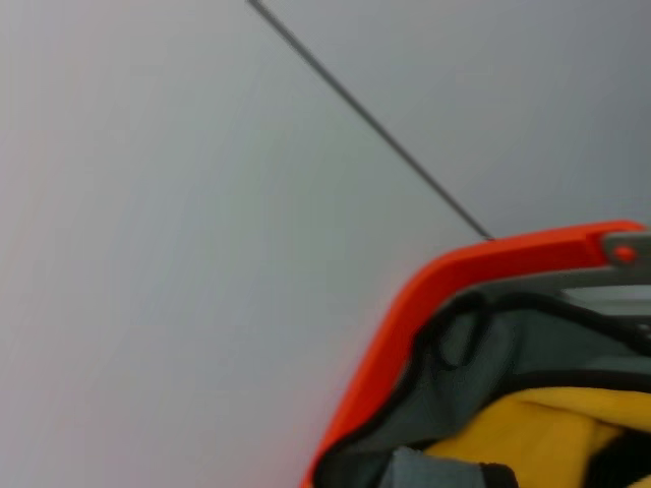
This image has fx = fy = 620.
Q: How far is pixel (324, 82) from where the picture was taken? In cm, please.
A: approximately 31.6 cm
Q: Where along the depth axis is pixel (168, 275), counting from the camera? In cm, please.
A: approximately 29.2 cm
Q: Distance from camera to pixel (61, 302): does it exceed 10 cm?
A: yep
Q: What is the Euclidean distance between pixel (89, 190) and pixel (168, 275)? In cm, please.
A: approximately 5.2 cm
